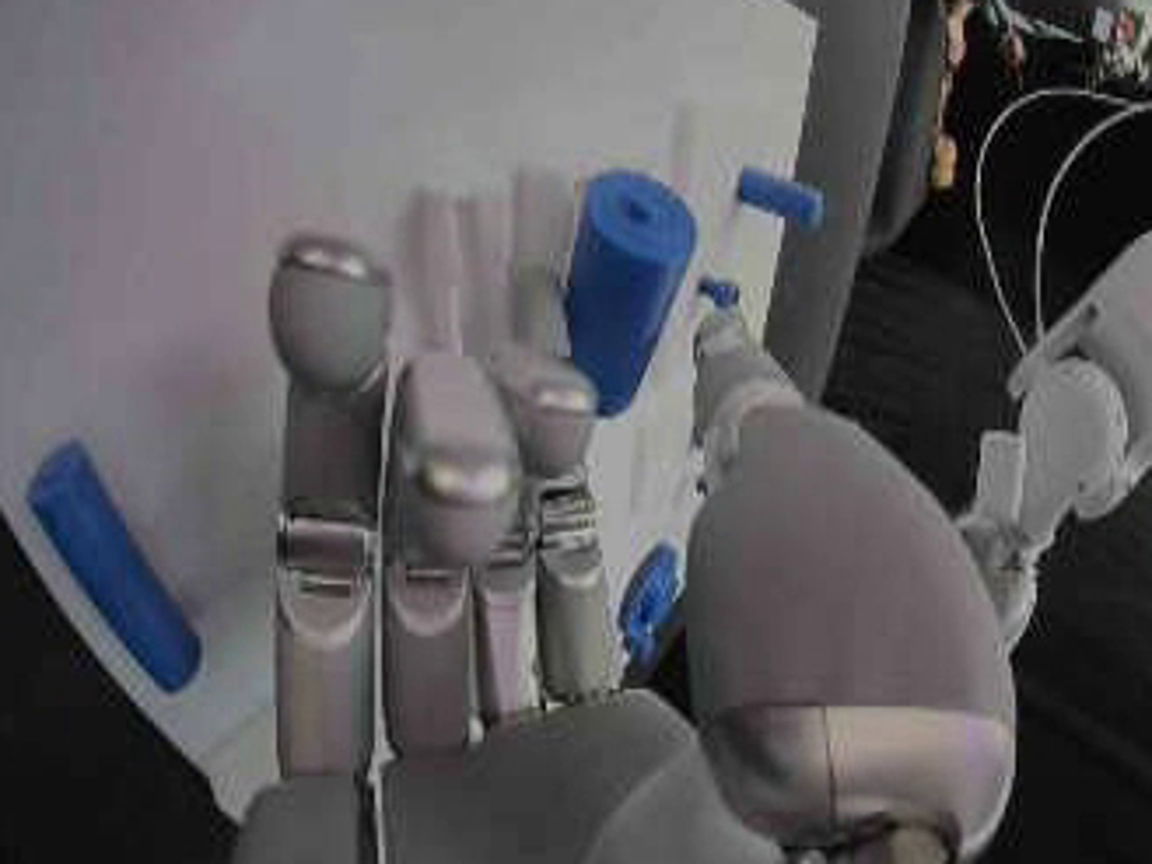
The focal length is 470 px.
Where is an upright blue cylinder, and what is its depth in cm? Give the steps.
Position in the image: (628, 274)
Edge pixels: (569, 285), (672, 304)
Apparent span = √((672 − 569)² + (304 − 285)²) = 105 px
Actual span ≈ 2.9 cm
Depth = focal length × actual span / apparent span = 470 × 2.9 / 105 = 13.0 cm
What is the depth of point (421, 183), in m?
0.103
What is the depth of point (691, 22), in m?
0.154
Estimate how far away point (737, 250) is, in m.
0.248
